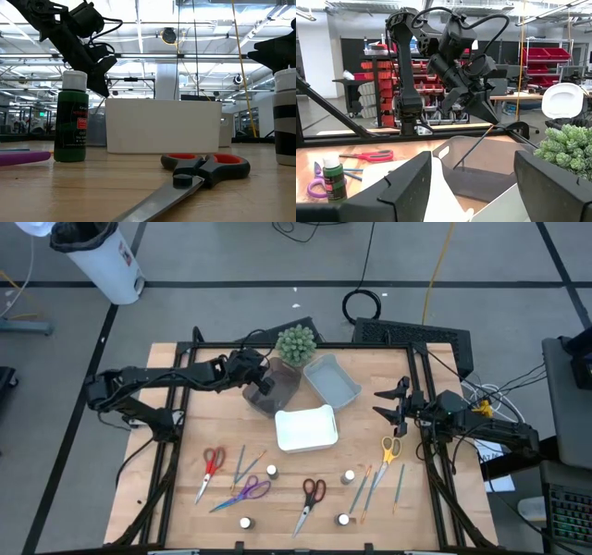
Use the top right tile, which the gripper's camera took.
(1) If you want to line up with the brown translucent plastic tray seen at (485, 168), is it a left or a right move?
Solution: right
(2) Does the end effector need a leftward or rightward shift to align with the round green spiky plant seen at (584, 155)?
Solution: right
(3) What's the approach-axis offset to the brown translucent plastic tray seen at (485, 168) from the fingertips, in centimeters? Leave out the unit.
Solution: 36.2
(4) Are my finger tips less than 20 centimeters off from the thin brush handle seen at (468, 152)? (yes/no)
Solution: No.
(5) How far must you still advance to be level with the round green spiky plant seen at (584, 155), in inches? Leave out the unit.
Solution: 8.7
